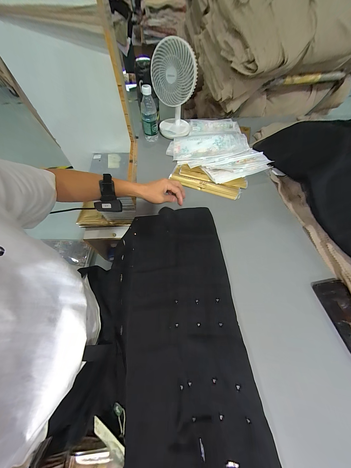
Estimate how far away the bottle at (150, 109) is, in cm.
60.3
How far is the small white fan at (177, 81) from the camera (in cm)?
56.9
